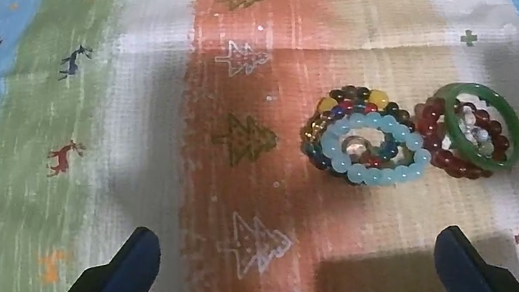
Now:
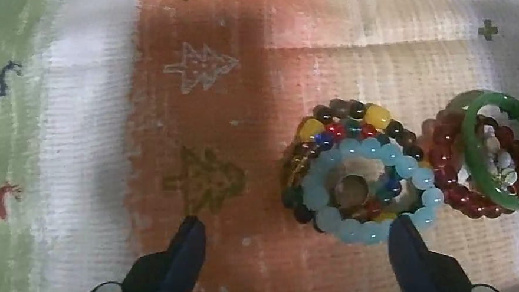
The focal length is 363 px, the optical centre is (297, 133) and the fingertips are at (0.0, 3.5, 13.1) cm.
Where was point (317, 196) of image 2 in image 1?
[332, 153]
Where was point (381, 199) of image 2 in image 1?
[382, 156]
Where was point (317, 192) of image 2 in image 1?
[332, 150]
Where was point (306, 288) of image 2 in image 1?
[322, 223]
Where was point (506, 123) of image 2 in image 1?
[483, 107]
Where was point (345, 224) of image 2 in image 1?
[353, 168]
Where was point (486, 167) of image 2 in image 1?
[466, 139]
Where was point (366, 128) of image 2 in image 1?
[370, 106]
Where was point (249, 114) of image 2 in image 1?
[280, 93]
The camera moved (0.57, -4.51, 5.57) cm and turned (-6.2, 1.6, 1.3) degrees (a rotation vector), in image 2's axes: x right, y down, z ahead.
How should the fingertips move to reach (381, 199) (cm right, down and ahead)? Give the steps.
Match in image 1: (382, 156)
Lens distortion: small
With the camera's turn undone = (382, 156) rotated by (6.2, -1.6, -1.3) degrees = (371, 115)
Disparity in y = 115 - 199 = -84 px
Pixels from centre = 115 - 133 = -18 px
Depth = (focal length × move down - pixels from centre × move ahead) / disparity = (363 × (-4.51) - (-18) × 5.57) / (-84) = (-1637.13 - (-100.26)) / (-84) = -1536.87 / (-84) = 18.3 cm
Right of the camera ≈ 4.4 cm
Down from the camera ≈ 3.4 cm
Offset = (right, down, depth) - fingertips = (4.4, 3.4, 18.3) - (0.0, 3.5, 13.1) = (4.4, -0.1, 5.2) cm
Between the fingers? no
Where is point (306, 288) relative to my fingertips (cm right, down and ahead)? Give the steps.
Match in image 1: (322, 223)
Lens distortion: too large to triangulate
Depth by eye ≈ 16.5 cm
Right of the camera ≈ 0.4 cm
Down from the camera ≈ 7.5 cm
Offset = (right, down, depth) - fingertips = (0.4, 7.5, 16.5) - (0.0, 3.5, 13.1) = (0.4, 4.0, 3.4) cm
Between the fingers? no
